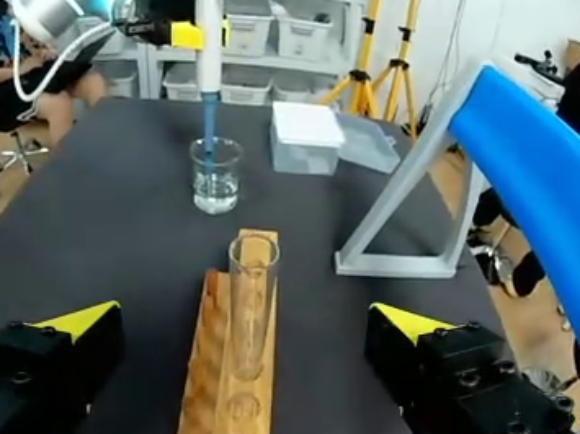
From where the picture was taken, the spot at pixel (103, 301) is about 32.0 centimeters away.
The camera's distance to the spot at pixel (250, 160) comes out to 55.7 centimeters.
Relative to the camera, the spot at pixel (141, 181) sits at a depth of 47.4 centimeters.
Between the spot at pixel (378, 173) and the spot at pixel (72, 17), the one closer to the camera is the spot at pixel (72, 17).
The camera is separated from the spot at pixel (8, 157) by 157.5 centimeters.
